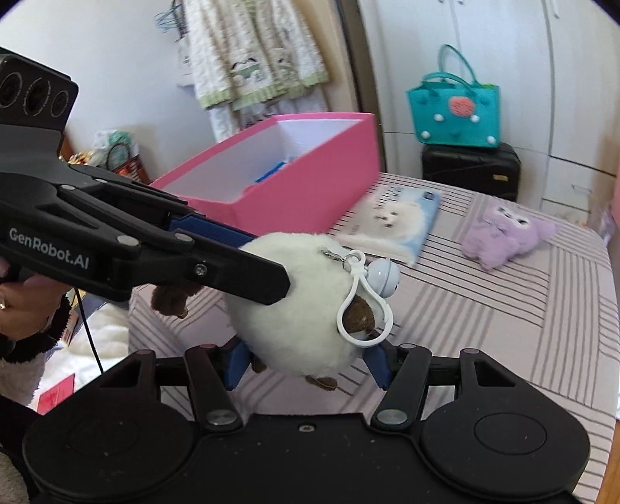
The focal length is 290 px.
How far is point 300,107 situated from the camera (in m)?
1.211

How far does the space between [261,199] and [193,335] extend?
0.154 metres

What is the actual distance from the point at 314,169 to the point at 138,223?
9.72 inches

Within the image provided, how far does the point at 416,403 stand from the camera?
0.061 m

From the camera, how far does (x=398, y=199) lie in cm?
35.2

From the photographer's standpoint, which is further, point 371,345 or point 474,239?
point 474,239

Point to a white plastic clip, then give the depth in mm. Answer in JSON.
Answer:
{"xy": [362, 306], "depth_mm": 123}

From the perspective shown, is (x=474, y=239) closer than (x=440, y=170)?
Yes

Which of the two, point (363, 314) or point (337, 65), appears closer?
point (363, 314)

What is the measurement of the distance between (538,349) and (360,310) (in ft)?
0.628

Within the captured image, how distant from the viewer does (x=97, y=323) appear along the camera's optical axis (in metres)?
0.672

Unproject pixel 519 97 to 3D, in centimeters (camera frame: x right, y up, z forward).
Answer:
(74.5, 60.0, 66.3)

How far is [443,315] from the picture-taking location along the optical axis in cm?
23.5

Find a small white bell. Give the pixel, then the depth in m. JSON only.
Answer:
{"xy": [382, 275], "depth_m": 0.123}

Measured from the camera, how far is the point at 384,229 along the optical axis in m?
0.313

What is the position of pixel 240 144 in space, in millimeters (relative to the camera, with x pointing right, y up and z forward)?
(-111, 211, 448)

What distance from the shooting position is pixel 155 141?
129.9cm

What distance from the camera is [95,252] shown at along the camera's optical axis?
68 mm

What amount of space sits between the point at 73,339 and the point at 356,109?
144.4 cm
